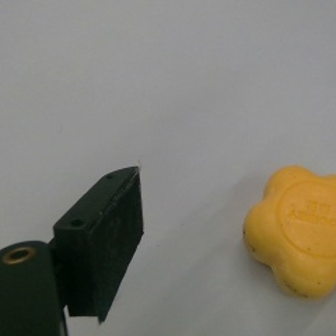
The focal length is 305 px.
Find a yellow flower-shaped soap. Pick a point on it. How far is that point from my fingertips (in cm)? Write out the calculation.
Where the fingertips would meet: at (240, 188), depth ~ 11.4 cm
Yellow flower-shaped soap: at (303, 234), depth ~ 13.8 cm
Forward = object depth - fingertip depth = 13.8 - 11.4 = 2.4 cm
Right of the fingertips ~ 3.1 cm
Down from the fingertips ~ 2.3 cm
Total distance = sqrt(forward**2 + right**2 + down**2) = sqrt(2.4**2 + 3.1**2 + 2.3**2) = 4.5 cm
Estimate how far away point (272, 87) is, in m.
0.23
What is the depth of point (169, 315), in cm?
15.3
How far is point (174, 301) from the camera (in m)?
0.16
